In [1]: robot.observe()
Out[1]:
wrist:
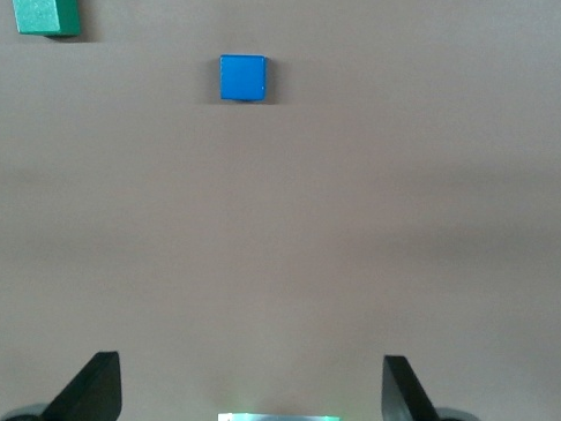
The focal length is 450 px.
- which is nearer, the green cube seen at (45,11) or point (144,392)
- the green cube seen at (45,11)
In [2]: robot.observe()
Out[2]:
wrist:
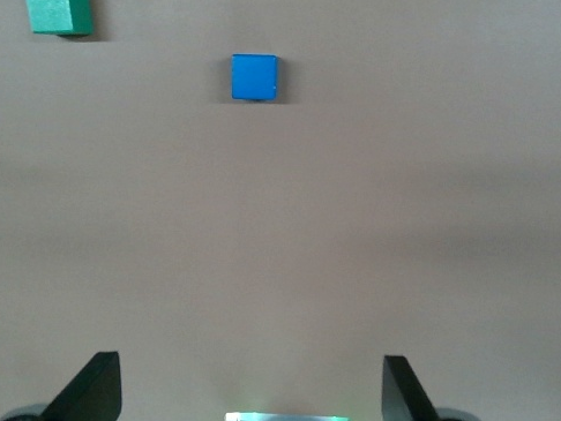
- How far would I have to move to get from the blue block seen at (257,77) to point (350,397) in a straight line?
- about 504 mm
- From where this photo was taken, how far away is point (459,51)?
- about 531 mm
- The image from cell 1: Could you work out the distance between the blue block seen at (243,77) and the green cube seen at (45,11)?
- about 228 mm
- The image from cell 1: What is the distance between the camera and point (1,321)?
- about 677 mm
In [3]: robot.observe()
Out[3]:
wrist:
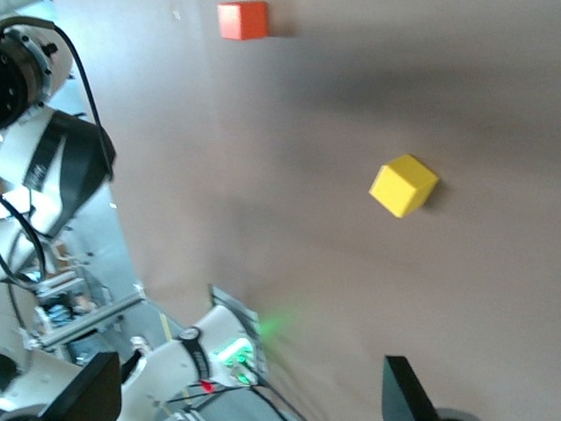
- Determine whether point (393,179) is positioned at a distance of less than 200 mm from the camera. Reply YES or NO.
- NO
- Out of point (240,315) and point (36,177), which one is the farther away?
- point (240,315)
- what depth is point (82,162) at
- about 430 mm
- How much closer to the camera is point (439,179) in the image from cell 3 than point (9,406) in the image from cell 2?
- 208 mm
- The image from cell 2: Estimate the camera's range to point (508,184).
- about 581 mm
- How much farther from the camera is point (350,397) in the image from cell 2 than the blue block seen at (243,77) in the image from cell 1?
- 191 mm
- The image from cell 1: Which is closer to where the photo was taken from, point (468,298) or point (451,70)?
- point (451,70)
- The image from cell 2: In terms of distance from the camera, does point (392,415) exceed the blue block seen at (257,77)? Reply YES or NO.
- NO
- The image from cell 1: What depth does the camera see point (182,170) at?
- about 594 mm
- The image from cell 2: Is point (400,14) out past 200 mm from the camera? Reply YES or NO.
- YES
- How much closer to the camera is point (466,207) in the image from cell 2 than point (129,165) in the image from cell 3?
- 718 mm
